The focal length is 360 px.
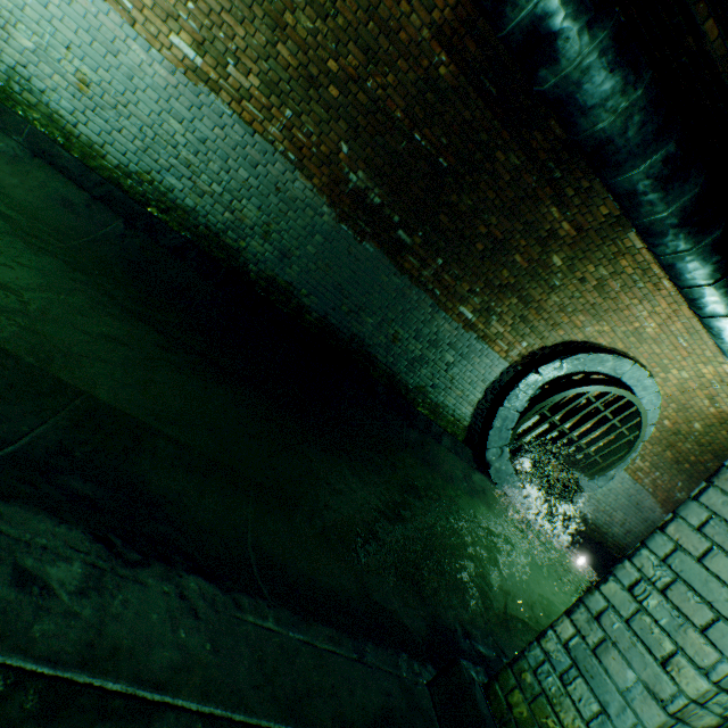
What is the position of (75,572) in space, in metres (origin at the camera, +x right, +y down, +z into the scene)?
(-0.95, 0.69, 1.20)

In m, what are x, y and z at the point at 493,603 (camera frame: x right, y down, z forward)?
(1.48, 2.74, 4.16)

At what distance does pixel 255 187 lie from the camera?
4.85m

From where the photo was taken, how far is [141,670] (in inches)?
43.8

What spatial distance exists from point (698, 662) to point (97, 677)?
1935mm

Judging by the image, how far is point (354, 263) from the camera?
17.8ft

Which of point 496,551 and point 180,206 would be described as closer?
point 180,206

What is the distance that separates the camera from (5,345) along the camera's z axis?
2.38 metres

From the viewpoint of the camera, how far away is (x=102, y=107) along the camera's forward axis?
4293mm

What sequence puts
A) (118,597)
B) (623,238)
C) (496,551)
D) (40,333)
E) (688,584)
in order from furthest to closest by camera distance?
(496,551) > (623,238) > (40,333) > (688,584) > (118,597)

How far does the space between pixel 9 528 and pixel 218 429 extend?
2.07 meters

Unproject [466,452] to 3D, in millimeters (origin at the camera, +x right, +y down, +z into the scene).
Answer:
(1961, 1679, 6934)

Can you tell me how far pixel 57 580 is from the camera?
1147 mm

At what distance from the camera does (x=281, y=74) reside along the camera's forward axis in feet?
14.5

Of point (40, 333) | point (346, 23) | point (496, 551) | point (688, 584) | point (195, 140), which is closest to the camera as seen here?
point (688, 584)

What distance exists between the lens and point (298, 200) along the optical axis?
4.99m

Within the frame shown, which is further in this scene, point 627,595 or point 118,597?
point 627,595

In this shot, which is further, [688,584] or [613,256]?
[613,256]

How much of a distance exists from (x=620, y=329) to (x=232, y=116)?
261 inches

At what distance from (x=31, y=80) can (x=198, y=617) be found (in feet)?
19.3

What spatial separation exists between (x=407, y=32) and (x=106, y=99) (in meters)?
3.56

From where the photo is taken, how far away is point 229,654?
1.32 metres

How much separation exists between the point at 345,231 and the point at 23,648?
5062 mm
